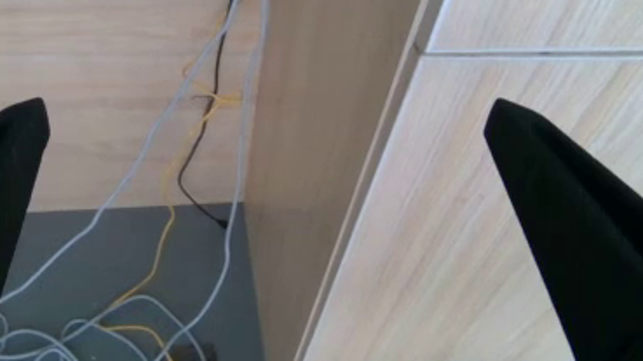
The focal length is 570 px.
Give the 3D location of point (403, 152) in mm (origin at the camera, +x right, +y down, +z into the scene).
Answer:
(65, -22, 494)

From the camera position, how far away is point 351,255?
0.606 metres

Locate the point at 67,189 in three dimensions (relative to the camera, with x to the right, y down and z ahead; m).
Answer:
(-0.513, 0.022, 1.127)

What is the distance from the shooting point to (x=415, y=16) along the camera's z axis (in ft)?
1.326

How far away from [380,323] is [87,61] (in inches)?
23.83

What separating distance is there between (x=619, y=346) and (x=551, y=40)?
0.372 m

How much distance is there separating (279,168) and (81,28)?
15.04 inches

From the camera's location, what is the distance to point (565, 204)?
10.7 centimetres

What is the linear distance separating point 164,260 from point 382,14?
81.9 cm

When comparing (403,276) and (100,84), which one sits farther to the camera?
(100,84)

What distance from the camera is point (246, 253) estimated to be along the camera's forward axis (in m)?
1.183

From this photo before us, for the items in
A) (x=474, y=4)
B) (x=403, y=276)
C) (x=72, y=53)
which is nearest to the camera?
(x=474, y=4)

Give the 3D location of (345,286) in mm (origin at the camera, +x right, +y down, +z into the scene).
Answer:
(23, 116, 654)

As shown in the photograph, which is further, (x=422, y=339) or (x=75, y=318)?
(x=75, y=318)

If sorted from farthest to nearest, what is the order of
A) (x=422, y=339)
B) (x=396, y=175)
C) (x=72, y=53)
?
(x=72, y=53) > (x=422, y=339) > (x=396, y=175)

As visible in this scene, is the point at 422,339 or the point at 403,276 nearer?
the point at 403,276

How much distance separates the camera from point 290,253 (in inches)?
32.33

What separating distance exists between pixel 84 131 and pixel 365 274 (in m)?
0.637

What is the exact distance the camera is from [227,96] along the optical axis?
101.9 centimetres

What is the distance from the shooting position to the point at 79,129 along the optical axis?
101.5 centimetres

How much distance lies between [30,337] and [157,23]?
609 millimetres

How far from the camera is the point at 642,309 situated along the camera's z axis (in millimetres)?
90

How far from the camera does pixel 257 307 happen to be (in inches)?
44.27
